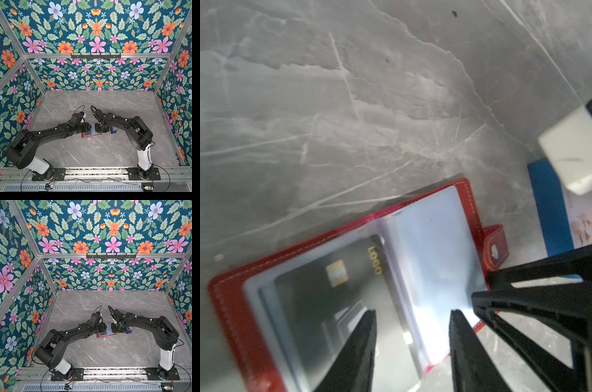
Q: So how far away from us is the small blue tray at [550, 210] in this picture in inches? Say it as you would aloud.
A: seven inches
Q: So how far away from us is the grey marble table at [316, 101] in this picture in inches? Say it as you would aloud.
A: five inches
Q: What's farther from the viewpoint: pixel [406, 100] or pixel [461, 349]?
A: pixel [406, 100]
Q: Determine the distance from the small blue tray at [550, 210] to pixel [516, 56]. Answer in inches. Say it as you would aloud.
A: six inches
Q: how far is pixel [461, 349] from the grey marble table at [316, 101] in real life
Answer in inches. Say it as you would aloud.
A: five inches
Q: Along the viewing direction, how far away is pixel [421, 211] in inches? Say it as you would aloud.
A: six inches
